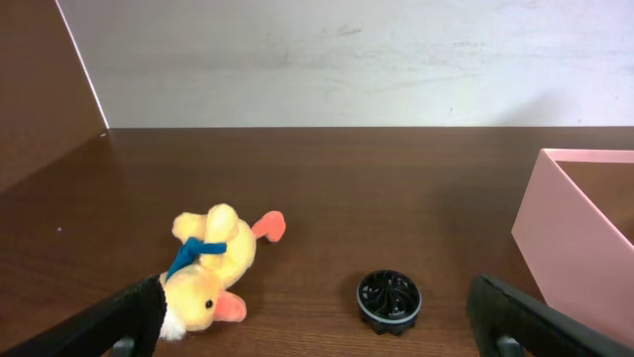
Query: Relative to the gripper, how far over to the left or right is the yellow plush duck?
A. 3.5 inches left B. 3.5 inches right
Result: A.
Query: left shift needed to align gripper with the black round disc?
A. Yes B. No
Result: B.
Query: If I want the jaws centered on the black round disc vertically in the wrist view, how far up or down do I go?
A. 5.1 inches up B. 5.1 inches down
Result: B.
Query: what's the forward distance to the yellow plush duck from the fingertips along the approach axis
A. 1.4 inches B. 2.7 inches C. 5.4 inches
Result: C.
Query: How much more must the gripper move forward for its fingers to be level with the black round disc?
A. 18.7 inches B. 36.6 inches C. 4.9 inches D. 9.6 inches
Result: C.
